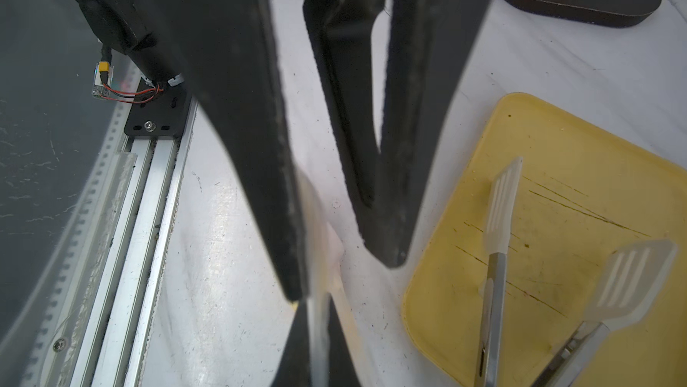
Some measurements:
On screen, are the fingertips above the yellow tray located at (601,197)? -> No
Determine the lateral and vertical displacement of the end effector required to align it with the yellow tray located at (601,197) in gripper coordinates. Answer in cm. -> 31 cm right, then 7 cm down
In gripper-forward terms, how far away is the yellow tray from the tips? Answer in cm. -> About 17 cm
